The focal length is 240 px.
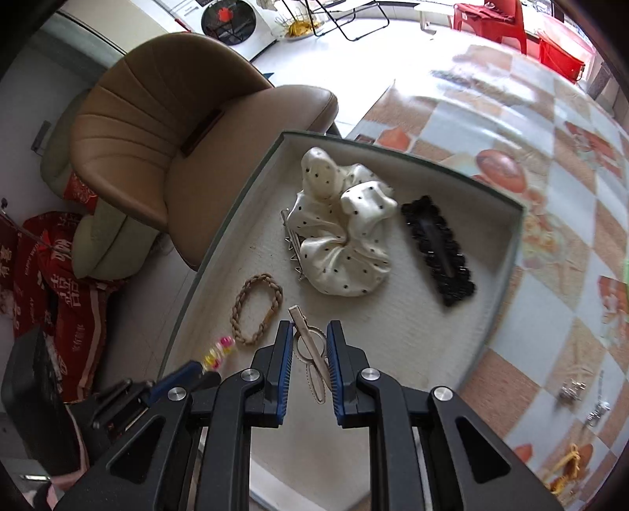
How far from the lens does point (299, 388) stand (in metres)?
0.171

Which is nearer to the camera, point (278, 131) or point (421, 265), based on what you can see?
point (421, 265)

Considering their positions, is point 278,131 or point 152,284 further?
point 152,284

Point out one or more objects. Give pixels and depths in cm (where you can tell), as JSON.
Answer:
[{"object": "silver metal hair clip", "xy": [313, 346]}, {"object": "white polka-dot scrunchie", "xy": [342, 239], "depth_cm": 16.5}, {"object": "checkered tablecloth", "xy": [570, 243]}, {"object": "brown braided hair tie", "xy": [258, 308]}, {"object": "black hair clip", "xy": [436, 251], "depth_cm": 14.8}]

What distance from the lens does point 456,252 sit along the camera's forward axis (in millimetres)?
143

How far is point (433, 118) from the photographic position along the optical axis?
0.179m

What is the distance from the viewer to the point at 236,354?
0.651 feet

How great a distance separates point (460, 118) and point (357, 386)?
0.248m

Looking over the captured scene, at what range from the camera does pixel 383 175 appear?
174mm

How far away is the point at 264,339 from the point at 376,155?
170 mm

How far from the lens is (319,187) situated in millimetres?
161

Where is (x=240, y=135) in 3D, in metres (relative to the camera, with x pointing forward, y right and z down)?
(0.470, -0.152, -0.299)

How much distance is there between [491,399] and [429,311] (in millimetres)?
87

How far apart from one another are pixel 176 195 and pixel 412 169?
56.2cm

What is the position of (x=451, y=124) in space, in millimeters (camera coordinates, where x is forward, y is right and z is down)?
(170, 137, -138)

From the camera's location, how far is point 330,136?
0.576 ft

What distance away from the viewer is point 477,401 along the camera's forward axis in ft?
0.396

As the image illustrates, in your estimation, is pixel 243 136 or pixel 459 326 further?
pixel 243 136
